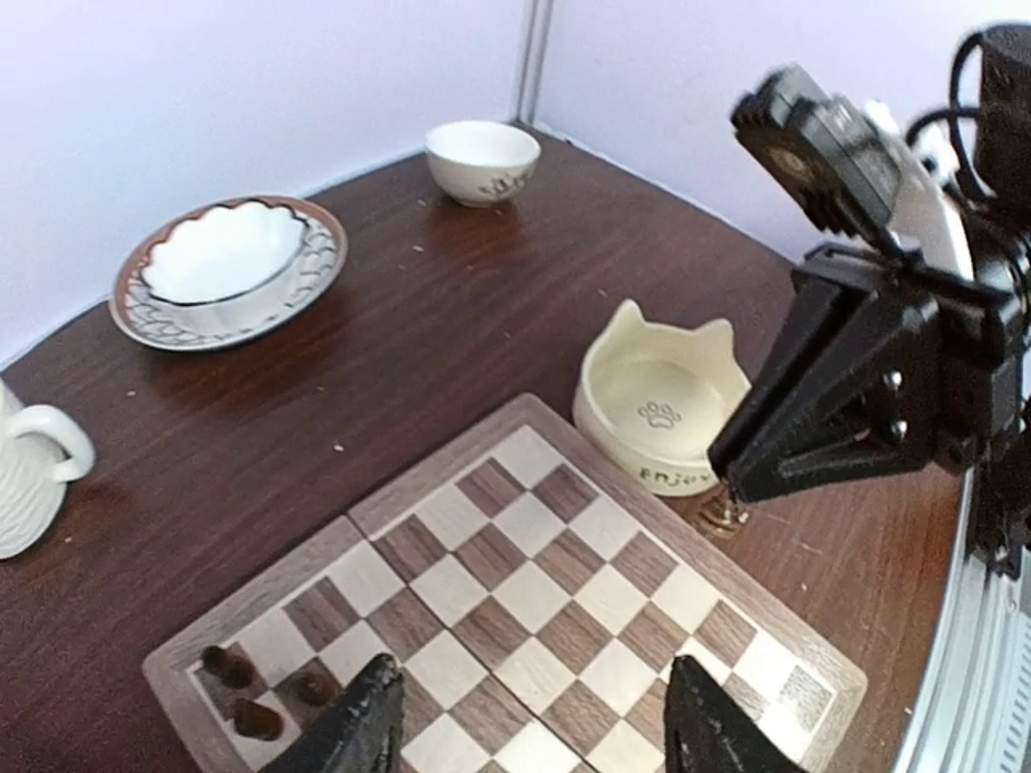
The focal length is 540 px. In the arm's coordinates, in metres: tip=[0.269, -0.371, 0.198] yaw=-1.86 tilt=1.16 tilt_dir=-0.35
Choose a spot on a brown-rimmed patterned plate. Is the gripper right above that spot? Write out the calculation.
Brown-rimmed patterned plate: at (149, 321)
Where the gripper would land: (484, 752)
Gap right in the image ≈ -0.286 m
Gap up in the image ≈ 0.255 m
Image right, in the arm's axes = (cos(yaw), sin(yaw)) = (cos(-1.86), sin(-1.86)) = (-0.285, -0.958)
Image up, in the arm's axes = (-sin(yaw), cos(yaw)) = (0.958, -0.285)
Move = gap right · image right + gap up · image up = -0.286 · (-0.285, -0.958) + 0.255 · (0.958, -0.285) = (0.326, 0.201) m
Goal = tip + move = (0.269, -0.371) + (0.326, 0.201) = (0.595, -0.170) m
Length of the move = √(0.326² + 0.201²) = 0.383 m
Lined up (within 0.02 m)? 0.383 ≥ 0.02, so no
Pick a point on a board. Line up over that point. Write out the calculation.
Board: at (535, 591)
Where the gripper would land: (484, 752)
Gap right in the image ≈ 0.022 m
Gap up in the image ≈ 0.084 m
Image right, in the arm's axes = (cos(yaw), sin(yaw)) = (cos(-1.86), sin(-1.86)) = (-0.285, -0.958)
Image up, in the arm's axes = (-sin(yaw), cos(yaw)) = (0.958, -0.285)
Move = gap right · image right + gap up · image up = 0.022 · (-0.285, -0.958) + 0.084 · (0.958, -0.285) = (0.074, -0.045) m
Goal = tip + move = (0.269, -0.371) + (0.074, -0.045) = (0.343, -0.416) m
Length of the move = √(0.074² + (-0.045)²) = 0.087 m
Lined up already (within 0.02 m)? 0.087 ≥ 0.02, so no
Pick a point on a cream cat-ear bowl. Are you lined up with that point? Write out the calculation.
Cream cat-ear bowl: at (661, 390)
Where the gripper would land: (484, 752)
Gap right in the image ≈ 0.117 m
Gap up in the image ≈ 0.249 m
Image right, in the arm's axes = (cos(yaw), sin(yaw)) = (cos(-1.86), sin(-1.86)) = (-0.285, -0.958)
Image up, in the arm's axes = (-sin(yaw), cos(yaw)) = (0.958, -0.285)
Move = gap right · image right + gap up · image up = 0.117 · (-0.285, -0.958) + 0.249 · (0.958, -0.285) = (0.205, -0.183) m
Goal = tip + move = (0.269, -0.371) + (0.205, -0.183) = (0.474, -0.554) m
Length of the move = √(0.205² + (-0.183)²) = 0.275 m
Lined up (within 0.02 m)? 0.275 ≥ 0.02, so no
